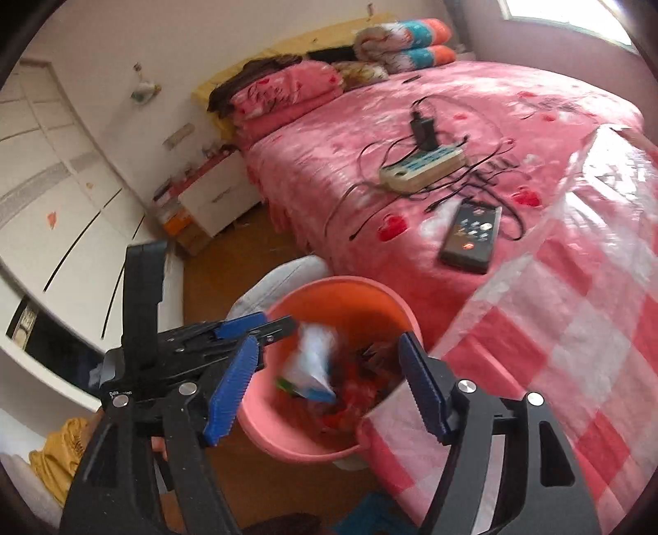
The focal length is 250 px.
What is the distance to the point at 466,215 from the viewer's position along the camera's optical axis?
32.1cm

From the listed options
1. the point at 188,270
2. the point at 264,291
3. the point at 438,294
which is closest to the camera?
the point at 438,294

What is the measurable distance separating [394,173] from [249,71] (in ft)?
4.554

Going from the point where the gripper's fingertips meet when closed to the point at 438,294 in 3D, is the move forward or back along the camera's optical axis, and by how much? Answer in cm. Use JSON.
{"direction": "forward", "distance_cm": 14.8}

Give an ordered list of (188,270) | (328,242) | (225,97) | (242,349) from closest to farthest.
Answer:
(242,349) < (328,242) < (225,97) < (188,270)

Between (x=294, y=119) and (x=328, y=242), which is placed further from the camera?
(x=294, y=119)

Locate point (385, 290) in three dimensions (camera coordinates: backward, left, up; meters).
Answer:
(-0.269, -0.059, -0.019)

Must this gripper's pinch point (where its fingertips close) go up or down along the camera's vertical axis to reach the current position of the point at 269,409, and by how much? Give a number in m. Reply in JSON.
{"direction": "down", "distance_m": 0.135}

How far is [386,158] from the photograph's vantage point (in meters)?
0.535

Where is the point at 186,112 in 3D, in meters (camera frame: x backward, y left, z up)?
(-1.388, 1.083, 1.194)

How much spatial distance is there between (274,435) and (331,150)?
71.0 cm

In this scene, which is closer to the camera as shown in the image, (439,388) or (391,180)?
(439,388)

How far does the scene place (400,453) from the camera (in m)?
0.118

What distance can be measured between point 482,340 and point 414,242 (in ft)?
0.685

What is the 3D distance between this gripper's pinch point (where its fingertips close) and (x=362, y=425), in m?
0.067

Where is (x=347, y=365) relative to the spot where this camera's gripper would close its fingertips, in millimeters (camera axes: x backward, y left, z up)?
(-254, -24, -110)

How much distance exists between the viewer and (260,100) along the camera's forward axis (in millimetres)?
1107

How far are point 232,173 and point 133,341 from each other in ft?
5.224

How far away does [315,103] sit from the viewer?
4.076 feet

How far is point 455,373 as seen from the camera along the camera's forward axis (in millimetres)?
134

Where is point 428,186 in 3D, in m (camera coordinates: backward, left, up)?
(-0.405, -0.171, 0.151)

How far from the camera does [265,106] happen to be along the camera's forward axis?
1.134 meters

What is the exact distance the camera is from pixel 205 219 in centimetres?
154.8

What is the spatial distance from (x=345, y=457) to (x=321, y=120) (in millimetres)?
1234

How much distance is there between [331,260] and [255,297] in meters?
0.192

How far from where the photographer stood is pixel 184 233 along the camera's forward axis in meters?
1.593

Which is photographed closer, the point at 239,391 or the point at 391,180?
the point at 239,391
